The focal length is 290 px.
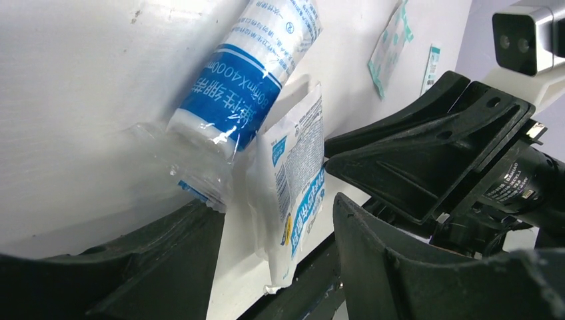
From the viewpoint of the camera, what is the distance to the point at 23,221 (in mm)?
93

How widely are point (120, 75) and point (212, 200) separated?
0.201ft

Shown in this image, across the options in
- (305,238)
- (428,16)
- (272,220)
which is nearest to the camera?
(272,220)

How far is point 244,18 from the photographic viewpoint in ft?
0.392

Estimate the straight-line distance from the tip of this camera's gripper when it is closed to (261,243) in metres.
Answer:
0.028

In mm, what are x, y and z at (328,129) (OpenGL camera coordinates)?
(35, 27, -237)

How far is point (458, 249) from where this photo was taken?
379mm

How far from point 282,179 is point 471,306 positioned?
11.1cm

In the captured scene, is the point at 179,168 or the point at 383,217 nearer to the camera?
the point at 179,168

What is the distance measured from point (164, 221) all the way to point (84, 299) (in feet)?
0.155

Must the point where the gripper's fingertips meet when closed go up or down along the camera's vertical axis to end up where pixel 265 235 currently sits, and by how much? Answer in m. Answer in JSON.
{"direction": "down", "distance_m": 0.020}

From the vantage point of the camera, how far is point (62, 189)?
99 mm

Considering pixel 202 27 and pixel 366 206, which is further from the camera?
pixel 366 206

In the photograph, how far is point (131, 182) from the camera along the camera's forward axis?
11.8 cm

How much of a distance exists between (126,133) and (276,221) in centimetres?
7.9

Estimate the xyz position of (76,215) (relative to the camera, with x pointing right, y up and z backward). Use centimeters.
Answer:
(-7.7, -1.9, -10.5)

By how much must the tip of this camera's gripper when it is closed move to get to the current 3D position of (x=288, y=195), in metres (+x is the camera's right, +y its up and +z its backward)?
(0.006, -0.001, -0.008)

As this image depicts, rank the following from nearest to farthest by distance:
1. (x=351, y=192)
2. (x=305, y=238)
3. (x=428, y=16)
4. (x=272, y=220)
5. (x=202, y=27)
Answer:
(x=202, y=27) < (x=272, y=220) < (x=305, y=238) < (x=351, y=192) < (x=428, y=16)

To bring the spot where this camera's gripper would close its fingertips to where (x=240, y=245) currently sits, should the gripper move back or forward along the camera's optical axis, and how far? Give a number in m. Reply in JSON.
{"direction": "forward", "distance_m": 0.038}

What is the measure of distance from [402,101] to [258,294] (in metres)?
0.291

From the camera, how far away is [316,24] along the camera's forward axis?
14.0cm

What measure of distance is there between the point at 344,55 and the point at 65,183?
0.198m

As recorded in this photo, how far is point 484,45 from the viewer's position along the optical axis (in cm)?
57.5

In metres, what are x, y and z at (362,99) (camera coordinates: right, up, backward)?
(0.071, 0.061, -0.272)

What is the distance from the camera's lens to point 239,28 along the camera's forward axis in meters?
0.119

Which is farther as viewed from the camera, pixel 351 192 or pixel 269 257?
pixel 351 192

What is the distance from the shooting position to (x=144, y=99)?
11.3 cm
